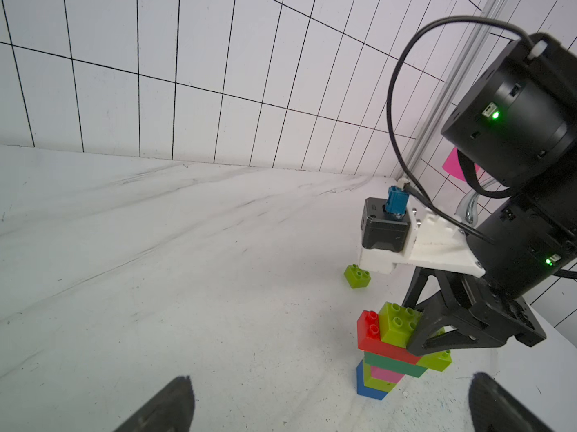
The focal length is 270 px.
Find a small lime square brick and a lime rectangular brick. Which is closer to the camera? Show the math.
Small lime square brick: at (399, 319), depth ≈ 26.0 cm
Lime rectangular brick: at (372, 382), depth ≈ 29.6 cm
Comparison: 26.0 < 29.6
Closer to the camera: small lime square brick
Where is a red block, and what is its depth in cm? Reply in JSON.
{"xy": [369, 337], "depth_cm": 26.0}
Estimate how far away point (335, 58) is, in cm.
57.4
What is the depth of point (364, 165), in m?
0.817
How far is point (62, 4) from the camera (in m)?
0.353
